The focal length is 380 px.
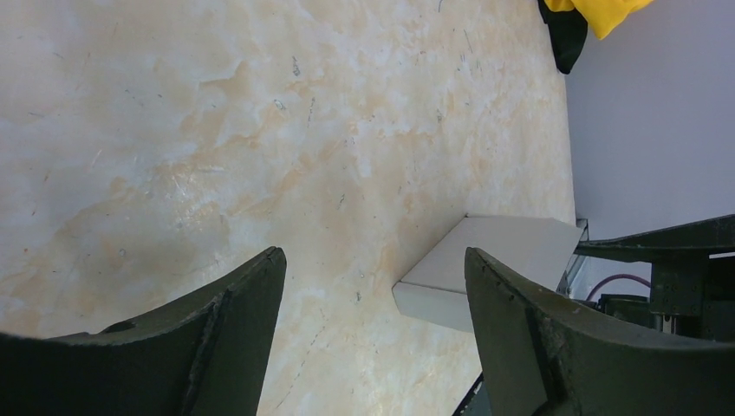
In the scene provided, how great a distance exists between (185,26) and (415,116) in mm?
178

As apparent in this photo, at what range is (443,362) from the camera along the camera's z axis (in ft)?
1.082

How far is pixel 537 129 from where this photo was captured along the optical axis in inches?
20.98

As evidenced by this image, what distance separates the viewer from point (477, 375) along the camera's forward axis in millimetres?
383

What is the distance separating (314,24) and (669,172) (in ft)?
2.295

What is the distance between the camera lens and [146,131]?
0.150 metres

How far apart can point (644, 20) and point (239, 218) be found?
73.3 centimetres

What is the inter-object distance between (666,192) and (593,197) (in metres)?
0.116

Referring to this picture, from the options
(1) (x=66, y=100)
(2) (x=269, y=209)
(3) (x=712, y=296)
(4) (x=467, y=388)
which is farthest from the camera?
(4) (x=467, y=388)

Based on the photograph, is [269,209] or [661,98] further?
[661,98]

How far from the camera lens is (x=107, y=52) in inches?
5.51

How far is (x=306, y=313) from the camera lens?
21.3cm

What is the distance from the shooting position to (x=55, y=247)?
128 millimetres

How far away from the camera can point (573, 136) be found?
0.723m

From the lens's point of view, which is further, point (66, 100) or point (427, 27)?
point (427, 27)

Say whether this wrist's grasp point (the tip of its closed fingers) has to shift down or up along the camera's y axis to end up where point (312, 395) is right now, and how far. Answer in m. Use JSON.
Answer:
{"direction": "down", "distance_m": 0.090}

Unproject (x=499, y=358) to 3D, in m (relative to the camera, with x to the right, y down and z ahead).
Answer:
(0.036, 0.044, 0.108)

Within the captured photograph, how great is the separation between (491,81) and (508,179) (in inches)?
4.60

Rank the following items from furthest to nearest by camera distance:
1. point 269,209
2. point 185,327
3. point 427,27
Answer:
point 427,27 > point 269,209 > point 185,327

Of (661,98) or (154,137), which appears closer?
(154,137)

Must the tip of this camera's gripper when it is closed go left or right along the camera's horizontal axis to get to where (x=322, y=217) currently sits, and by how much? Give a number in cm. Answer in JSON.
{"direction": "left", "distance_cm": 3.0}

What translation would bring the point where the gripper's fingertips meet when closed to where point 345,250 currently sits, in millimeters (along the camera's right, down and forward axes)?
(-18, 8, 88)

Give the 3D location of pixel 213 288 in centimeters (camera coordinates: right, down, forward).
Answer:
(-4.3, 2.2, 10.1)

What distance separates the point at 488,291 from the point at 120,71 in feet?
0.517

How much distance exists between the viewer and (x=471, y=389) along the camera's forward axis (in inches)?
14.65

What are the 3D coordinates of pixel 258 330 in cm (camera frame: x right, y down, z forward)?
(-3.6, 3.8, 11.6)

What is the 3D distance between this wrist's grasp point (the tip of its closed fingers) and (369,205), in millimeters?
107
